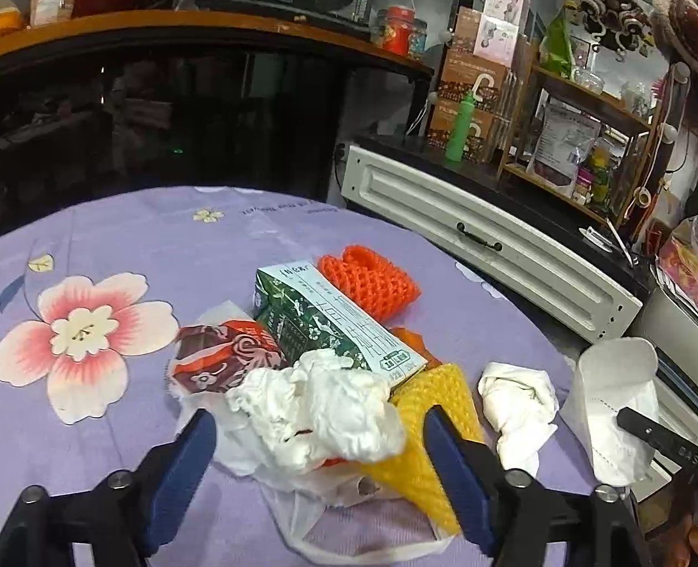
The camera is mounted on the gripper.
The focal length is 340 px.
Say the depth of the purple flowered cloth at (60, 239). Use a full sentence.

The purple flowered cloth at (60, 239) has a depth from the camera of 28.2 cm.

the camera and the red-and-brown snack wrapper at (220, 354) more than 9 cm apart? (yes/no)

yes

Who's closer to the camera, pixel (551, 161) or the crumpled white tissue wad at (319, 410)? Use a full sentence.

Of pixel (551, 161) and the crumpled white tissue wad at (319, 410), the one in front from the camera's view is the crumpled white tissue wad at (319, 410).

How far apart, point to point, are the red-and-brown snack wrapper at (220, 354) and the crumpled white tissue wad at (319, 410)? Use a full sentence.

The direct distance between the red-and-brown snack wrapper at (220, 354) and the crumpled white tissue wad at (319, 410) works out to 7.1 cm.

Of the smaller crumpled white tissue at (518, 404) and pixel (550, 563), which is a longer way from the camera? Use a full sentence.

From the camera's viewpoint, the farther of the smaller crumpled white tissue at (518, 404) and pixel (550, 563) is the smaller crumpled white tissue at (518, 404).

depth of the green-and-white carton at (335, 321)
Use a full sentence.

Looking through the camera, the green-and-white carton at (335, 321) is about 18.9 cm away.

